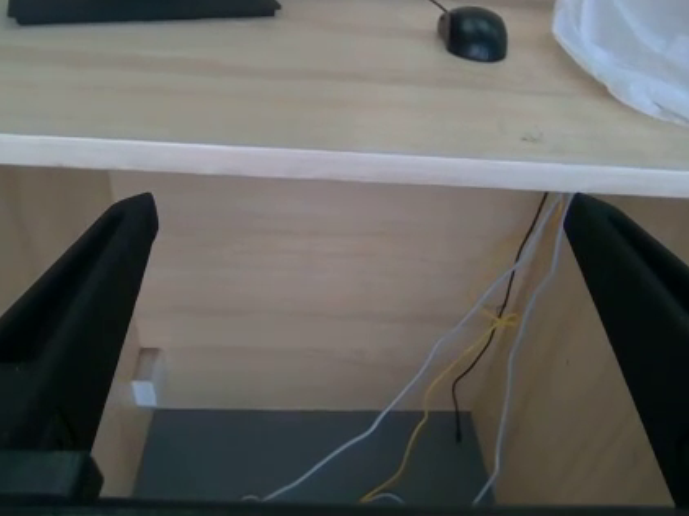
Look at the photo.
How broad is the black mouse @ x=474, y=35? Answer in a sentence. A grasp on the black mouse @ x=474, y=35 requires a jaw opening of about 5.7 cm.
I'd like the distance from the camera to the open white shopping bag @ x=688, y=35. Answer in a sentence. The estimated depth of the open white shopping bag @ x=688, y=35 from the camera is 35.4 cm.
